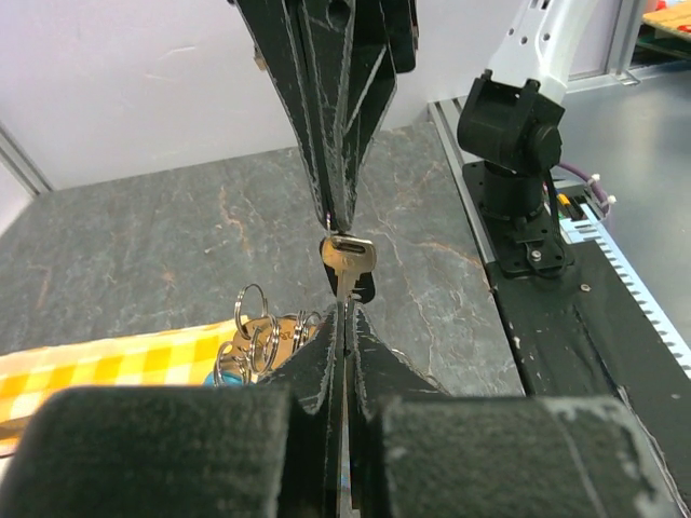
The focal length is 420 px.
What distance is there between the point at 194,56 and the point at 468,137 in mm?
463

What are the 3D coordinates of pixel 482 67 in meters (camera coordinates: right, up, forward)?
(0.209, 0.310, 0.675)

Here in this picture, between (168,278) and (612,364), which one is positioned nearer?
(612,364)

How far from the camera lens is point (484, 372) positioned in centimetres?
35.2

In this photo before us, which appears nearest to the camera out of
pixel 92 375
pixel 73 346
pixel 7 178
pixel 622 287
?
pixel 622 287

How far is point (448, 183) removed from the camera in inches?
21.52

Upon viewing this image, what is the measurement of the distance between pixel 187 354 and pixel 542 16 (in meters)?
0.440

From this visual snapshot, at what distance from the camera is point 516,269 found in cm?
41.3

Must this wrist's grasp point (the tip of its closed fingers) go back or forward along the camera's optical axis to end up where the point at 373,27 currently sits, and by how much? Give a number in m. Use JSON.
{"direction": "forward", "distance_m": 0.022}

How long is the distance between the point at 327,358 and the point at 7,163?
0.890 m

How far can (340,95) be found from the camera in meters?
0.154

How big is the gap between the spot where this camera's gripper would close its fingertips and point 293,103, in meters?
0.081

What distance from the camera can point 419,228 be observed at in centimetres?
49.6

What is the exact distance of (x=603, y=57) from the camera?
66.5 centimetres

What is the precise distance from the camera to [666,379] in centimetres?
31.7

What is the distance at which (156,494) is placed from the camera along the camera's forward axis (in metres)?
0.029

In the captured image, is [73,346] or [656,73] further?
[656,73]

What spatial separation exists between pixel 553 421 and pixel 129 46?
2.505ft

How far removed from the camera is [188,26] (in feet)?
1.998

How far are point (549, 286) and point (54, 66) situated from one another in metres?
0.759

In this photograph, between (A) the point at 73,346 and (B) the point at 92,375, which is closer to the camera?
(B) the point at 92,375

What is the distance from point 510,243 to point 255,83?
0.470m

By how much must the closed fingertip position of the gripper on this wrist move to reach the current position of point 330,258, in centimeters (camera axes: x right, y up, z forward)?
(-0.7, 1.9, 3.9)

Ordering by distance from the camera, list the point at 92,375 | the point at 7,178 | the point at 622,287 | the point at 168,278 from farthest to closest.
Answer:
the point at 7,178, the point at 168,278, the point at 92,375, the point at 622,287

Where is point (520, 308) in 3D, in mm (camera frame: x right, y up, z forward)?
(156, -44, 390)

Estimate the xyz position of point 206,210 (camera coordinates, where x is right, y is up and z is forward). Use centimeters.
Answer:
(-20.7, 7.1, 60.4)

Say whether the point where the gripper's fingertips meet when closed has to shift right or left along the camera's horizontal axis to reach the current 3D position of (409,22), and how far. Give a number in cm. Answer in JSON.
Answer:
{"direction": "right", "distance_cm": 2.6}
